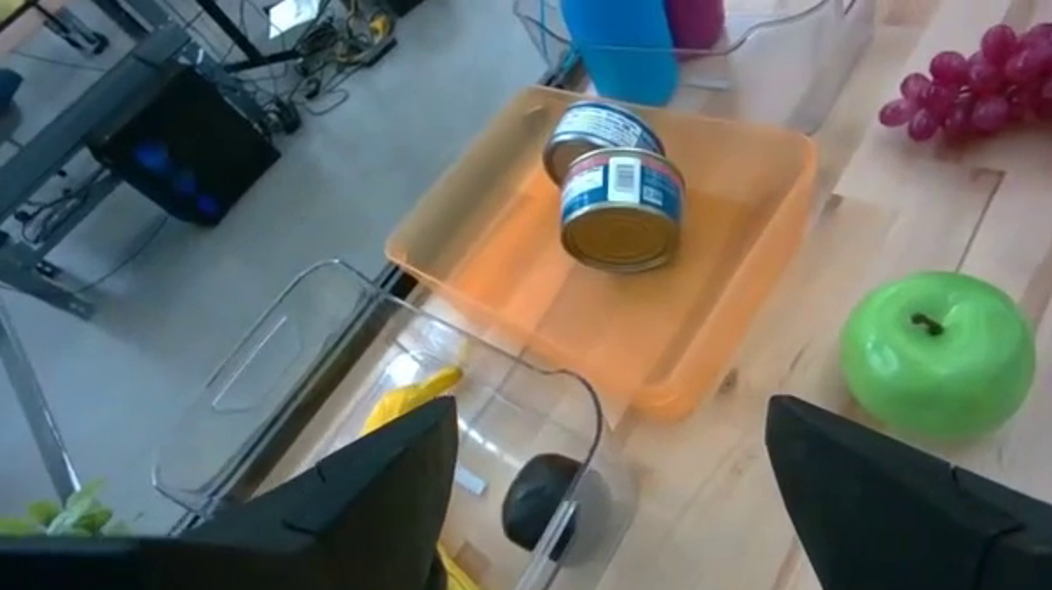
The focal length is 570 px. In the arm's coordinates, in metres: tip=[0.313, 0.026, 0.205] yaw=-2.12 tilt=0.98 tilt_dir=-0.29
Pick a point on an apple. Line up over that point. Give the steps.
Apple: pixel (937, 332)
Where the gripper would land: (740, 581)
Error right in the image ≈ 0.105 m
Error up in the image ≈ 0.087 m
Image right, in the arm's axes = (cos(yaw), sin(yaw)) = (cos(-2.12), sin(-2.12)) = (-0.522, -0.853)
Image up, in the arm's axes = (-sin(yaw), cos(yaw)) = (0.853, -0.522)
Move = error right × image right + error up × image up = 0.105 × (-0.522, -0.853) + 0.087 × (0.853, -0.522) = (0.019, -0.135) m
New position = tip + move = (0.313, 0.026) + (0.019, -0.135) = (0.332, -0.109) m
Length of the move = √(0.019² + (-0.135)²) = 0.136 m
Lined up before moving (within 0.02 m)? 0.136 ≥ 0.02, so no
